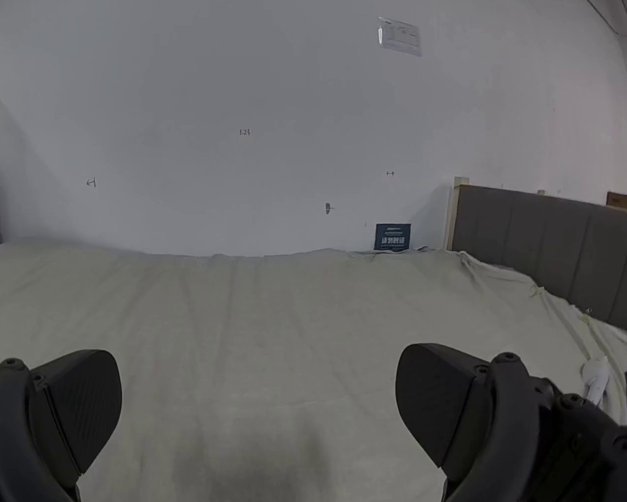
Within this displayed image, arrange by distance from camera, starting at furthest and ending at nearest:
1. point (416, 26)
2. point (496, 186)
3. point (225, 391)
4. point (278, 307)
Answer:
1. point (496, 186)
2. point (416, 26)
3. point (278, 307)
4. point (225, 391)

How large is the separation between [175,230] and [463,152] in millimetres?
1367

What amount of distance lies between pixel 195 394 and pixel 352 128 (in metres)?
1.055

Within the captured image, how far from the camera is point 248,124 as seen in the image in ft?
3.171

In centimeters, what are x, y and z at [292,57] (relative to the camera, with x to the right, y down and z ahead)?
(-5.6, -75.3, 92.7)

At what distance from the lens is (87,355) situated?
2.65 inches

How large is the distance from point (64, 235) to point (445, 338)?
4.624 ft

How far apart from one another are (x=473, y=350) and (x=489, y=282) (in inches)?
15.32

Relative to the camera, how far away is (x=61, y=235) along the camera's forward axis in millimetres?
886

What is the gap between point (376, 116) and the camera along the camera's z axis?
1074 millimetres

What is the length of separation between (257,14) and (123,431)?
1.316m

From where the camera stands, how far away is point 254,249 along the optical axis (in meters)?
1.102

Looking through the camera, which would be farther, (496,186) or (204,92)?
(496,186)

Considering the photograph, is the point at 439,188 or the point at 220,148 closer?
the point at 220,148

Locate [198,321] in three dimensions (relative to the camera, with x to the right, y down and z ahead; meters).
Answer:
(-0.233, 0.153, 0.540)

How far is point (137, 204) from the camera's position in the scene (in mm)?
944

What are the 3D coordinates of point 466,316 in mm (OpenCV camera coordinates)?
(376, 165, 623)

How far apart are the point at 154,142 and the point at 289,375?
95.7 centimetres

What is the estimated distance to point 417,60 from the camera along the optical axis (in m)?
1.047

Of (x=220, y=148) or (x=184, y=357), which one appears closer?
(x=184, y=357)

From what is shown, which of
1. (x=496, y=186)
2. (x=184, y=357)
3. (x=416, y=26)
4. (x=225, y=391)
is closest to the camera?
(x=225, y=391)

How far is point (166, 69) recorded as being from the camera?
0.820m

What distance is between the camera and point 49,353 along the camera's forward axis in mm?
318
